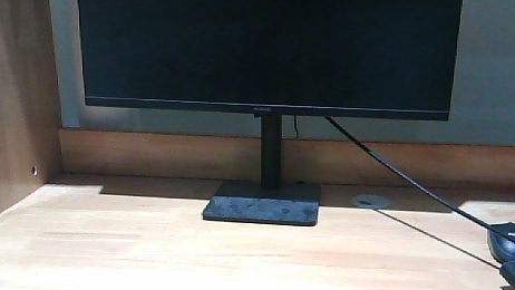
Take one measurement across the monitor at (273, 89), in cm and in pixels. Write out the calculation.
True size ≈ 53.4 cm
Edge pixels: (85, 89), (452, 89)
Size in the image = 452 - 85 = 367 px
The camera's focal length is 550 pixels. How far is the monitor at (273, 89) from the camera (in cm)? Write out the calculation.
Depth = focal length · true size / size in the image = 550 · 53.4 / 367 = 80.0 cm
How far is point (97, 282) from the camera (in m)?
0.634
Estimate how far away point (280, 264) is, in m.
0.690
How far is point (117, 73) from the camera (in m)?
0.809
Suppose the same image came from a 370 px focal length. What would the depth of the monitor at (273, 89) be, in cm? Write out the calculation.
Depth = focal length · true size / size in the image = 370 · 53.4 / 367 = 53.8 cm
